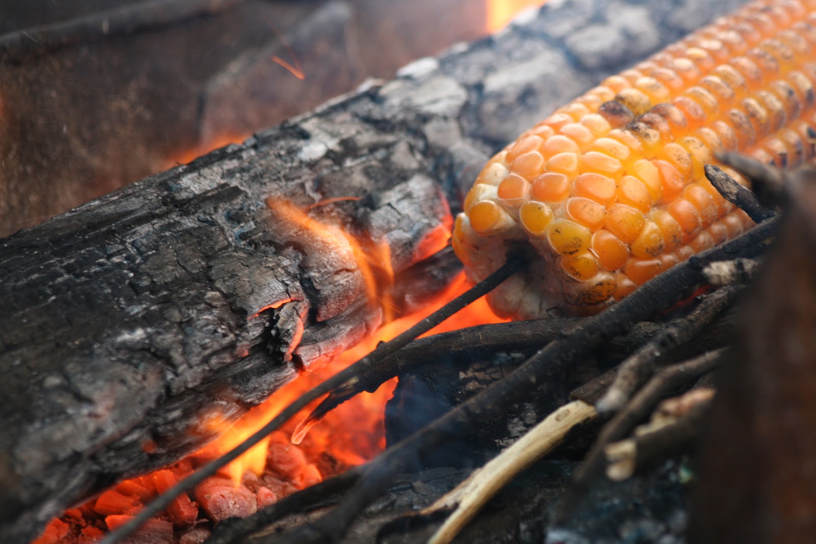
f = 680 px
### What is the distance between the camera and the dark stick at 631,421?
21 centimetres

